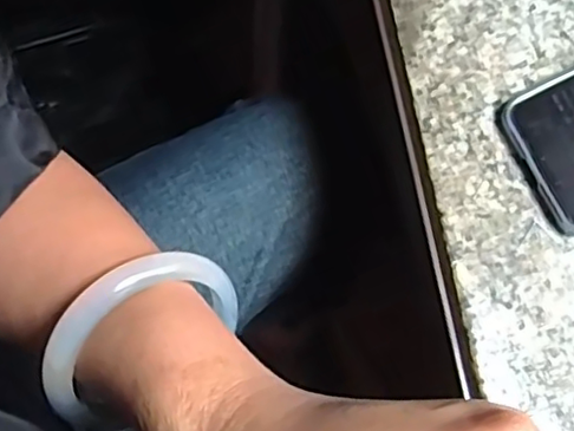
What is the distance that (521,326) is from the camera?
330mm

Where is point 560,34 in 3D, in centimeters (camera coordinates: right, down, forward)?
(14.4, -9.4, 37.7)

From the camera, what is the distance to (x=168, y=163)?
46.7 cm

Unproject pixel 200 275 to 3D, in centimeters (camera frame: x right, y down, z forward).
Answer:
(-2.9, 2.1, 23.1)

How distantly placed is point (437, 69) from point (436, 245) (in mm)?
92

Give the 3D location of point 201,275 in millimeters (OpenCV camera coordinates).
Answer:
(-28, 21, 231)

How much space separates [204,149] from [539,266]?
23.3cm

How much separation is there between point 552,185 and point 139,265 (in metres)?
0.22

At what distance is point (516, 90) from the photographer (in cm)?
36.6

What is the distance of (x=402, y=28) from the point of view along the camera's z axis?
0.37 metres

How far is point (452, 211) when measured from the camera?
344mm

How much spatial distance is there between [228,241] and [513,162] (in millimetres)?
190

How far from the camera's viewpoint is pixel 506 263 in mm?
338

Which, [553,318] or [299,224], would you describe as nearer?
[553,318]

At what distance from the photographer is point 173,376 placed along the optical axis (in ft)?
0.61

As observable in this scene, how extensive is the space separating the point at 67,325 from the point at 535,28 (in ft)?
0.95

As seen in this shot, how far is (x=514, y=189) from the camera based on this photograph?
1.147ft

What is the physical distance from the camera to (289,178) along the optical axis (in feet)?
1.53

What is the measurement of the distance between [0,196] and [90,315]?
0.06 metres
